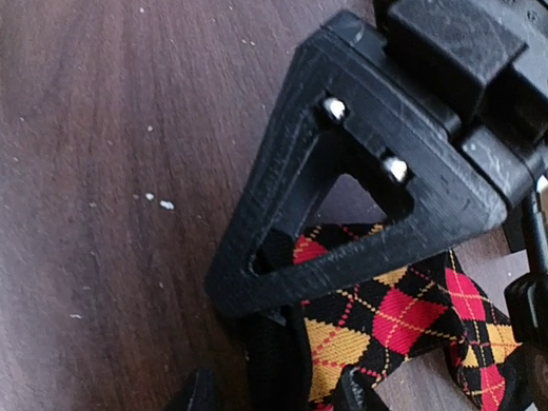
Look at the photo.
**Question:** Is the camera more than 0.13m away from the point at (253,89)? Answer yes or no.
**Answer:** yes

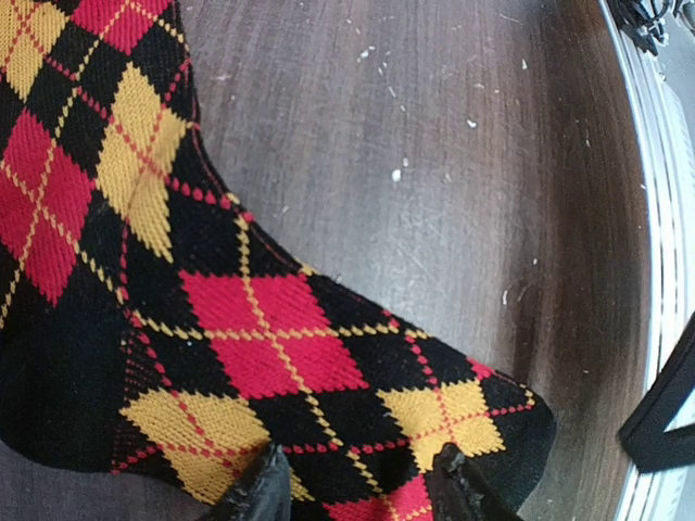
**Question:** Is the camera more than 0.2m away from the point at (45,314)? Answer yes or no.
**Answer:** no

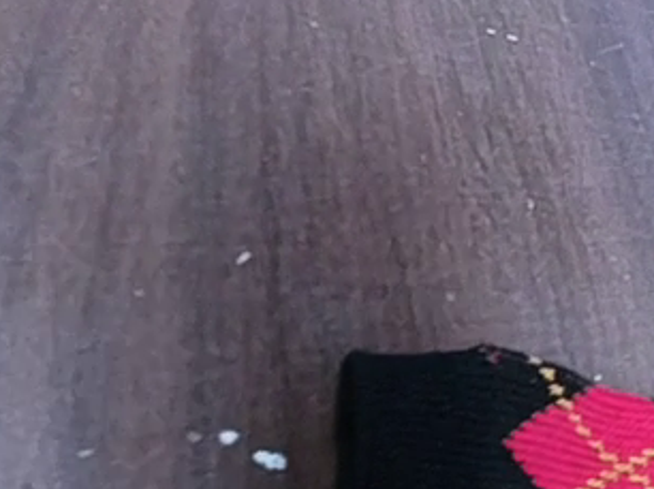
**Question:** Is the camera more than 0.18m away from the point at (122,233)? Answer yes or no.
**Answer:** no

